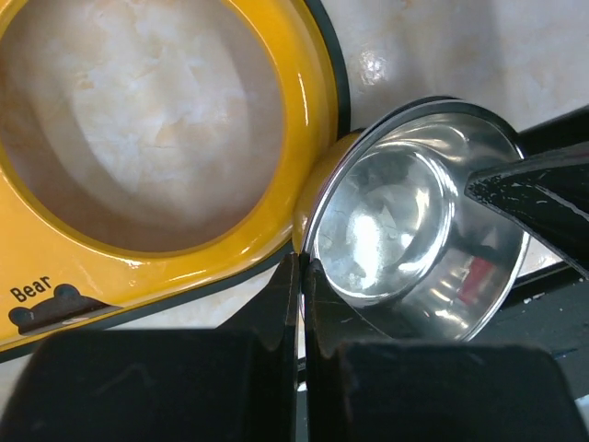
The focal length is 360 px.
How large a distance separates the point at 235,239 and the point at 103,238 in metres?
0.094

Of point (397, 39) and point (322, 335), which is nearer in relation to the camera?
point (322, 335)

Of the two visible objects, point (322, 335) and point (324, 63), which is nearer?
point (322, 335)

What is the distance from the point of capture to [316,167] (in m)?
0.183

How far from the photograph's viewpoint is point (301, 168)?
18.0cm

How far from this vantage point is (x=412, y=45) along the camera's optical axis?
0.209m

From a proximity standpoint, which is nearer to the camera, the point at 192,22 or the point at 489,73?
the point at 192,22

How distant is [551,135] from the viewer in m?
0.177

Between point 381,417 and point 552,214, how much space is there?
0.163m

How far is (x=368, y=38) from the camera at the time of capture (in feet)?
0.672

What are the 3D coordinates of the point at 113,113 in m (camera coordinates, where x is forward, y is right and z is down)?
(0.198, -0.103, -0.060)

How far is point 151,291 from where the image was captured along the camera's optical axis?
0.189m

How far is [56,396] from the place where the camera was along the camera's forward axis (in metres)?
0.030

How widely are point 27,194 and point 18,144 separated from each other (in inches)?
2.02

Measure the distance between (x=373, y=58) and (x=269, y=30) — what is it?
0.077 m

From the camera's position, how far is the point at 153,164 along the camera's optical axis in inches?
8.24

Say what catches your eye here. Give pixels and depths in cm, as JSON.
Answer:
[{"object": "yellow plastic feeder tray", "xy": [304, 121], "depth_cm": 17.3}, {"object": "round stainless-steel bowl", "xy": [405, 231], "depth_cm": 21.2}]

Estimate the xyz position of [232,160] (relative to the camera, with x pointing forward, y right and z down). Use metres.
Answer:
(0.215, -0.040, -0.036)
